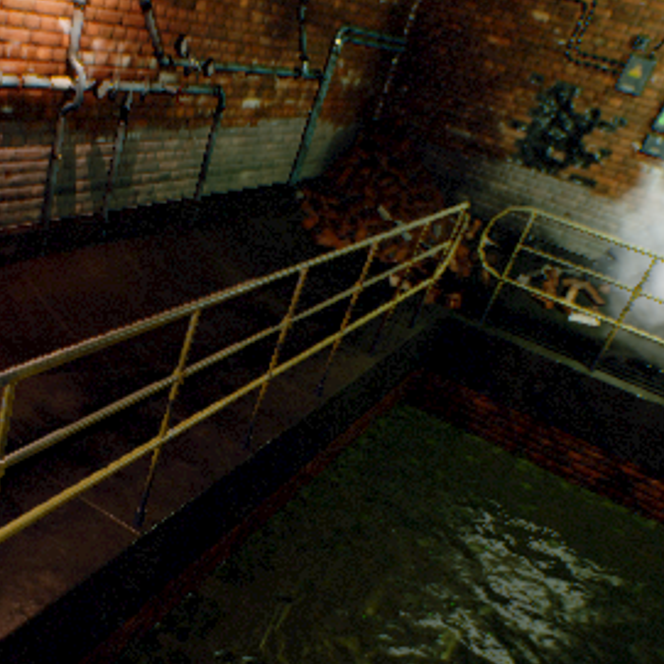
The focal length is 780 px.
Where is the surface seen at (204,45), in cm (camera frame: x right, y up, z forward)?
(-115, 238, 698)

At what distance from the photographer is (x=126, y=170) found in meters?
6.59

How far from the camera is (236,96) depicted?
7.85 meters

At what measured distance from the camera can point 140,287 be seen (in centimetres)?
646

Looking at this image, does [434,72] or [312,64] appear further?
[434,72]

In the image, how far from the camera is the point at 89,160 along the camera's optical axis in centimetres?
607

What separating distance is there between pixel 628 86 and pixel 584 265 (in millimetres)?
2061

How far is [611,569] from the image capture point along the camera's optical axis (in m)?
9.46

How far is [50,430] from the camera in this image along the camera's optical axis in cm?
437

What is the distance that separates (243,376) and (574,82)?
6603mm

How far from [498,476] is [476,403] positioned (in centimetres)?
93

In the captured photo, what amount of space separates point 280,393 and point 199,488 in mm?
1686

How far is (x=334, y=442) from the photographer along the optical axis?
25.2 feet

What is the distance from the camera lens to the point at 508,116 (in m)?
11.1

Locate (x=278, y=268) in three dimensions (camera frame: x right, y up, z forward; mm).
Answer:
(-629, 625, 8453)

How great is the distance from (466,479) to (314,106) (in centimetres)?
470

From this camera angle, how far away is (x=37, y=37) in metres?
5.09

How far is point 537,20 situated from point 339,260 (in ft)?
12.6

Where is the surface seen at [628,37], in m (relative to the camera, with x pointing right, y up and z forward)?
(3.21, 3.24, 10.53)
